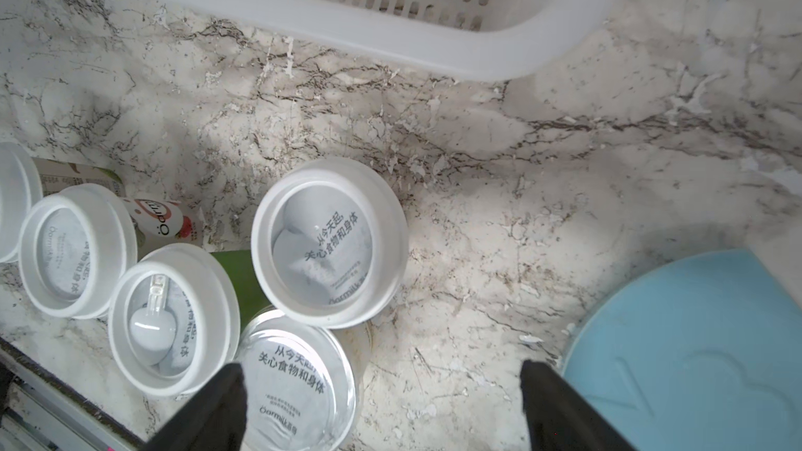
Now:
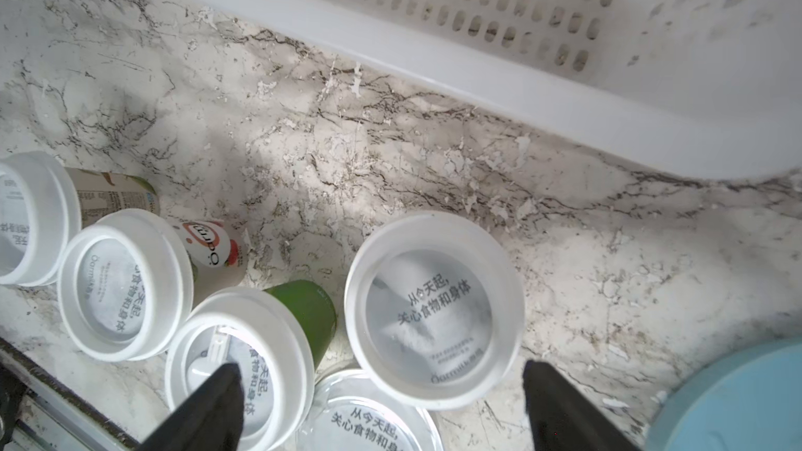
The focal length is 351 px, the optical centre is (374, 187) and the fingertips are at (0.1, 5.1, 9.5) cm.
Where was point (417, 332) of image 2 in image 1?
[321, 266]
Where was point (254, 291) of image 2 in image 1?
[188, 246]
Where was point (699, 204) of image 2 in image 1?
[589, 146]
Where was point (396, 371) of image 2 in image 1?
[299, 298]
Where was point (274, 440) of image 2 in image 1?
[201, 375]
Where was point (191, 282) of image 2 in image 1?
[135, 244]
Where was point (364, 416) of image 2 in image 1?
[287, 353]
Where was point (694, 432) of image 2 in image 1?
[601, 359]
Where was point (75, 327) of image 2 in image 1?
[34, 290]
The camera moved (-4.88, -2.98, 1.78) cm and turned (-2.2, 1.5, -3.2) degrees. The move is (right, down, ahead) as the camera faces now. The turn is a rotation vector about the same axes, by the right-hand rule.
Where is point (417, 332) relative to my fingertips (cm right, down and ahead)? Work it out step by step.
In image 1: (321, 266)
Lens distortion: small
Corrected for the turn = (321, 266) rotated by (2.2, -1.5, 3.2) degrees = (308, 249)
Disparity in x = 308 - 417 = -109 px
Pixels from centre = 308 - 374 = -66 px
Depth = (focal length × move right - pixels from centre × move ahead) / disparity = (351 × (-4.88) - (-66) × 1.78) / (-109) = (-1712.88 - (-117.48)) / (-109) = -1595.4 / (-109) = 14.6 cm
Right of the camera ≈ 1.8 cm
Down from the camera ≈ 5.6 cm
Offset = (right, down, depth) - fingertips = (1.8, 5.6, 14.6) - (0.1, 5.1, 9.5) = (1.7, 0.5, 5.1) cm
Is that point where the fingertips would close? no
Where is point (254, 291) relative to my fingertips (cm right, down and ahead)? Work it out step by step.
In image 1: (188, 246)
Lens distortion: small
Corrected for the turn = (188, 246) rotated by (2.2, -1.5, 3.2) degrees = (174, 222)
Disparity in x = 174 - 254 = -80 px
Pixels from centre = 174 - 374 = -200 px
Depth = (focal length × move right - pixels from centre × move ahead) / disparity = (351 × (-4.88) - (-200) × 1.78) / (-80) = (-1712.88 - (-356)) / (-80) = -1356.88 / (-80) = 17.0 cm
Right of the camera ≈ -5.8 cm
Down from the camera ≈ 4.7 cm
Offset = (right, down, depth) - fingertips = (-5.8, 4.7, 17.0) - (0.1, 5.1, 9.5) = (-5.9, -0.4, 7.5) cm
Is that point where the fingertips would close? no
